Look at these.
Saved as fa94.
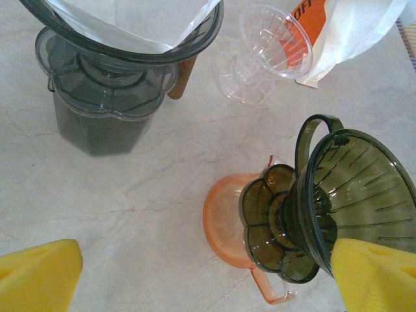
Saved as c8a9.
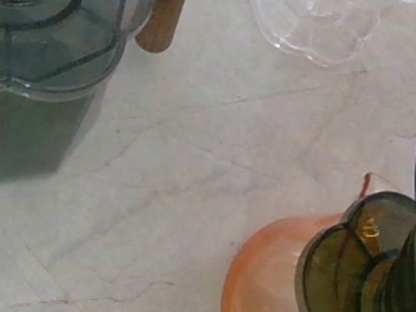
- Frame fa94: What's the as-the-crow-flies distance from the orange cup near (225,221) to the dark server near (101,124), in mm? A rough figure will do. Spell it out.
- one hundred sixty-eight millimetres
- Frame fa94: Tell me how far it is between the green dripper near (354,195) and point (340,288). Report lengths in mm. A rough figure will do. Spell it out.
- one hundred thirty millimetres
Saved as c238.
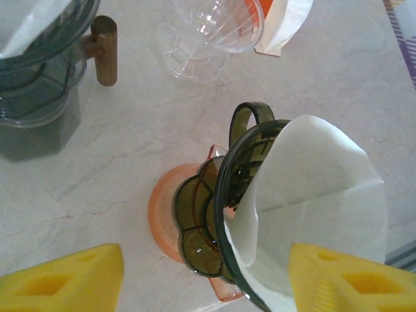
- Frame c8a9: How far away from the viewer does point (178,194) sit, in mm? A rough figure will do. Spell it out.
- three hundred two millimetres
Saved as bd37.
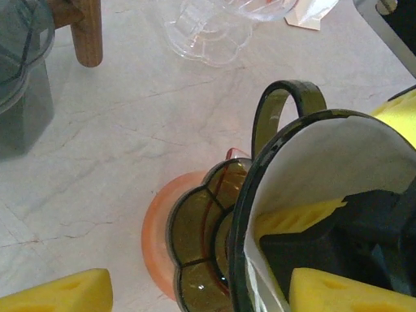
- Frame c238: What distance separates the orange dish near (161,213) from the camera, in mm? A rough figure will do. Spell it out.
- two hundred seventy-four millimetres
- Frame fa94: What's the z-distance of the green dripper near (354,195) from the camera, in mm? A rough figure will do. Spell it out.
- one hundred ninety-seven millimetres
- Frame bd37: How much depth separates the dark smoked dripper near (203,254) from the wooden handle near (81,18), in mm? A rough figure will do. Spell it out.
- twenty-five millimetres
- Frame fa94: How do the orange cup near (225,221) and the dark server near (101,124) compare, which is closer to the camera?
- the dark server
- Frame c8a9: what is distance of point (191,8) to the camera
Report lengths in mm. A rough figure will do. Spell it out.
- three hundred forty-six millimetres
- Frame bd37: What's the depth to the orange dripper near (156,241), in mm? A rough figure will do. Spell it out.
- two hundred forty-one millimetres
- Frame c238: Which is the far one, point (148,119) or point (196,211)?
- point (148,119)
